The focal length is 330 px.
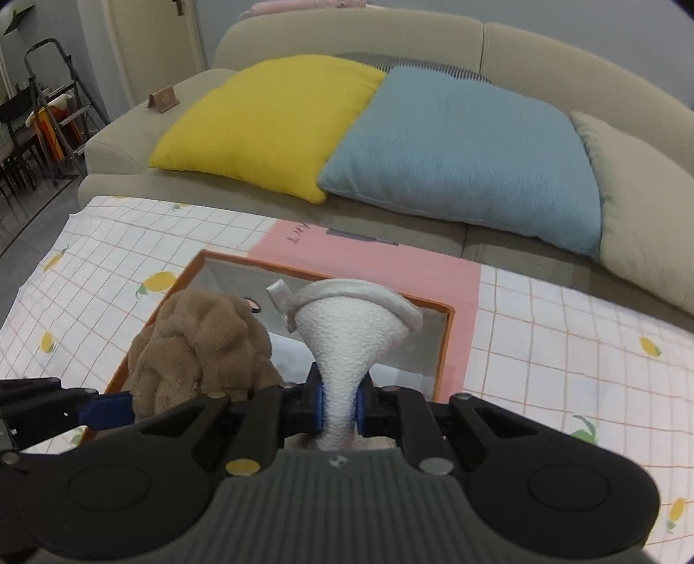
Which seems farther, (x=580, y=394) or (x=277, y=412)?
(x=580, y=394)

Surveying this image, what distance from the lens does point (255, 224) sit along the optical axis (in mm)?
466

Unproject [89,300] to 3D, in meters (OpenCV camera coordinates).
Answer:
(-0.387, 0.024, 0.382)

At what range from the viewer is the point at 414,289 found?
0.374 m

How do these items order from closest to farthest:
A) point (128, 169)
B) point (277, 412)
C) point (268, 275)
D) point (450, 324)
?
point (277, 412) → point (450, 324) → point (268, 275) → point (128, 169)

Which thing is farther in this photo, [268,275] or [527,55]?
[527,55]

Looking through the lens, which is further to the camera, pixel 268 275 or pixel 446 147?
pixel 446 147

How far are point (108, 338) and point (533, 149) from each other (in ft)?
2.124

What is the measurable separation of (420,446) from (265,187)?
48.6cm

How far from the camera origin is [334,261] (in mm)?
406

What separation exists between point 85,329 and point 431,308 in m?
0.443

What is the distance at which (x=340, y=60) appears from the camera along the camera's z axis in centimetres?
62.5

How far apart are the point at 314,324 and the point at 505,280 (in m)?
0.329

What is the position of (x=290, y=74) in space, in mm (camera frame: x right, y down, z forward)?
(-116, -432, 579)

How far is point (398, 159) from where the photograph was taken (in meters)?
0.412

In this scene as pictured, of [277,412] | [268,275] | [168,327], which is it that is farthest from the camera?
[268,275]

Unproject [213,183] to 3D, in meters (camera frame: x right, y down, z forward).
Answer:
(-0.241, -0.180, 0.545)

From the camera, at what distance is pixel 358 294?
0.420 feet

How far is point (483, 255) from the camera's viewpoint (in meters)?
0.440

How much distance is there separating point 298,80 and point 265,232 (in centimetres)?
34.4

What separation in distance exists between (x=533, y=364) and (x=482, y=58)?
2.986 ft

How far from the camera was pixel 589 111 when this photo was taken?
69.2cm

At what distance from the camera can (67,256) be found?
45.4 centimetres
